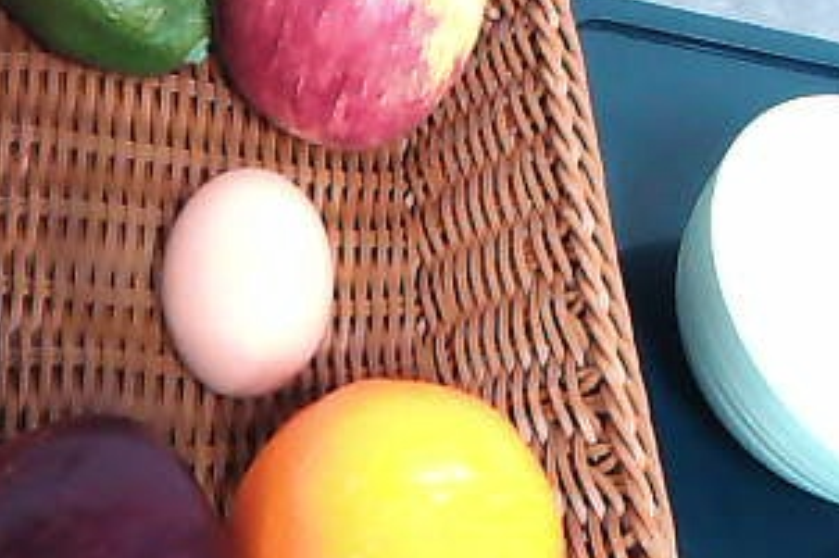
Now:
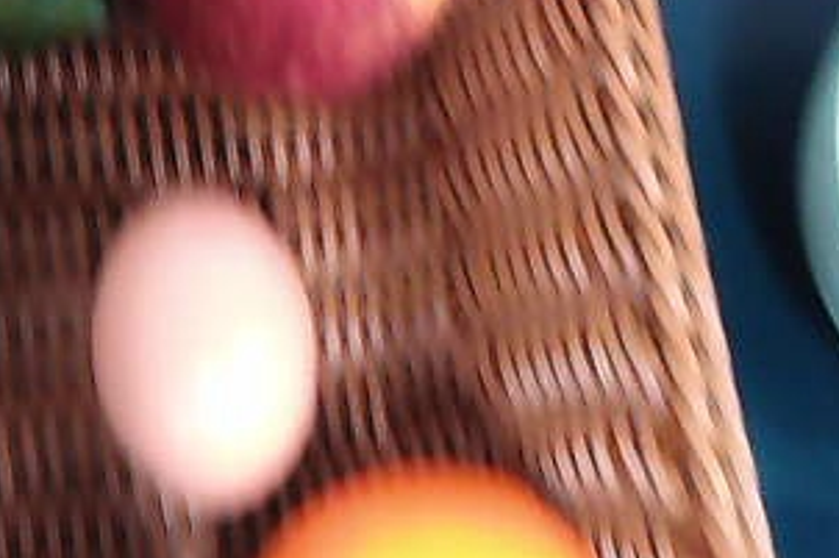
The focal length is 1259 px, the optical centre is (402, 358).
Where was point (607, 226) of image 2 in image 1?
[550, 246]
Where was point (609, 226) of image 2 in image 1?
[552, 246]
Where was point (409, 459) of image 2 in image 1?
hidden
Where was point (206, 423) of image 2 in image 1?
[253, 318]
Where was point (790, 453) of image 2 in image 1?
hidden
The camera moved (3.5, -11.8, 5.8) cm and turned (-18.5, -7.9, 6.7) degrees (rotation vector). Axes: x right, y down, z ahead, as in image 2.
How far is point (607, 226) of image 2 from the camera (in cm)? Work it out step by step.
Same point in image 1: (550, 246)
Lens distortion: small
With the camera's turn undone = (550, 246) rotated by (18.5, 7.9, -6.7) degrees = (711, -231)
Disparity in y = -231 − 226 = -457 px
Pixels from centre = -231 − 358 = -589 px
Depth = (focal length × move down − pixels from centre × move ahead) / disparity = (1259 × (-11.8) − (-589) × 5.8) / (-457) = (-14856.2 − (-3416.2)) / (-457) = -11440 / (-457) = 25.0 cm
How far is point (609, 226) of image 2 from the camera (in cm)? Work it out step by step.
Same point in image 1: (552, 246)
Lens distortion: small
With the camera's turn undone = (552, 246) rotated by (18.5, 7.9, -6.7) degrees = (714, -231)
Disparity in y = -231 − 226 = -457 px
Pixels from centre = -231 − 358 = -589 px
Depth = (focal length × move down − pixels from centre × move ahead) / disparity = (1259 × (-11.8) − (-589) × 5.8) / (-457) = (-14856.2 − (-3416.2)) / (-457) = -11440 / (-457) = 25.0 cm
